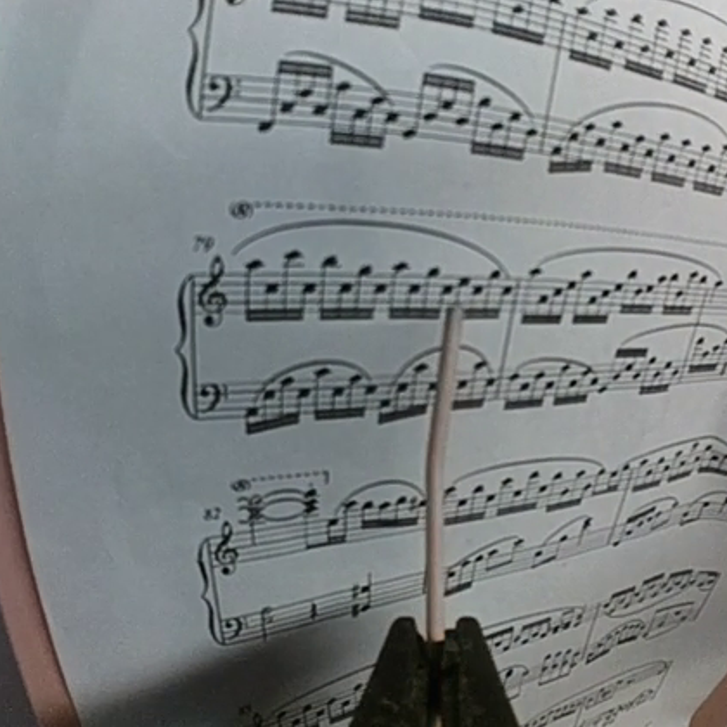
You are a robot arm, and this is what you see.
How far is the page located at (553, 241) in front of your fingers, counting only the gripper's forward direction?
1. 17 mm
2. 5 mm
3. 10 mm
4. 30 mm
4. 30 mm
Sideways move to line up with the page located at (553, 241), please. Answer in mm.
Right: 19 mm
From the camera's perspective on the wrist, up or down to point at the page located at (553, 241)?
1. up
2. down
1. up
